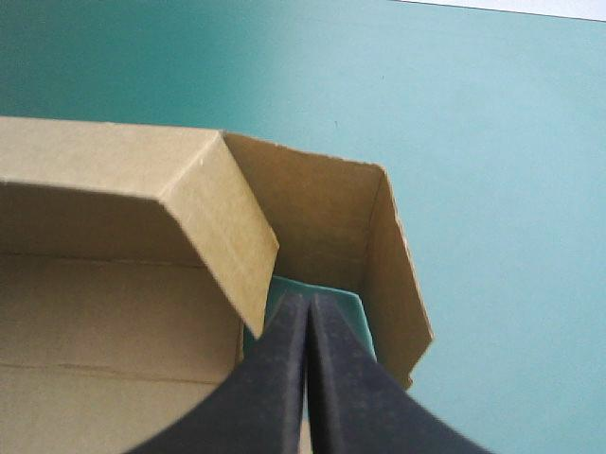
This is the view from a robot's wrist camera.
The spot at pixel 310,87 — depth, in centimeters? 54.1 cm.
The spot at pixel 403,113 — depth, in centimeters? 52.2 cm.
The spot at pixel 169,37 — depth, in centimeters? 58.2 cm.
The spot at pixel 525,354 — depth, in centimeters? 39.6 cm.
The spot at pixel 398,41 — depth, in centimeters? 57.5 cm.
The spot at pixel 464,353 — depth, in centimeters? 39.7 cm.
